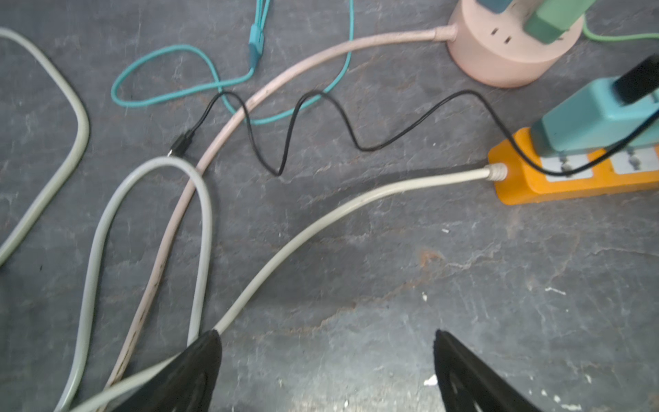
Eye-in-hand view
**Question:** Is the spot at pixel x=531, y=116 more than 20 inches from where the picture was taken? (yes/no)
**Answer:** no

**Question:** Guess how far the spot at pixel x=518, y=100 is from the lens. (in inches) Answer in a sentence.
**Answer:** The distance between the lens and the spot at pixel x=518, y=100 is 8.3 inches.

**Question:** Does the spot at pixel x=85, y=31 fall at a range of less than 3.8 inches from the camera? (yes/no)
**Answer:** no

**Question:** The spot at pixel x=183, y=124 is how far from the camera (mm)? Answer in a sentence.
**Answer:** The camera is separated from the spot at pixel x=183, y=124 by 213 millimetres.

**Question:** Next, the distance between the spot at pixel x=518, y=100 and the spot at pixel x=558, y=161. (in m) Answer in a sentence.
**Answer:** The vector from the spot at pixel x=518, y=100 to the spot at pixel x=558, y=161 has a length of 0.076 metres.

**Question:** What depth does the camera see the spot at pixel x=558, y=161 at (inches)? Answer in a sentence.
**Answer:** From the lens, the spot at pixel x=558, y=161 is about 6.6 inches away.

